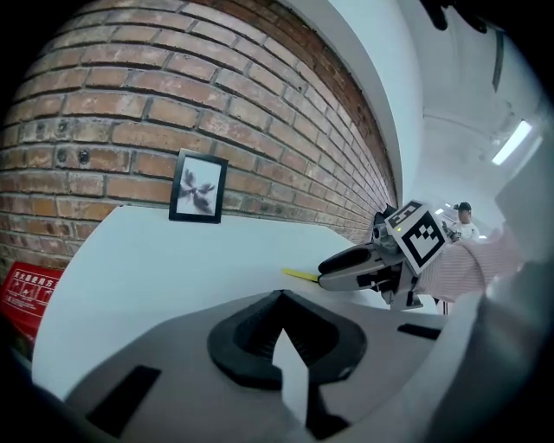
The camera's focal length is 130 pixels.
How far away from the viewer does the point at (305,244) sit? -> about 37.3 cm
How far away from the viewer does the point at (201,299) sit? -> about 12.2 cm
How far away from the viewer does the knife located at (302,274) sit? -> about 21.9 cm
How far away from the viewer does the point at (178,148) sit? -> about 21.8 cm
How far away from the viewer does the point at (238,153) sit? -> about 29.9 cm
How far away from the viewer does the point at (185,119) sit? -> about 19.8 cm
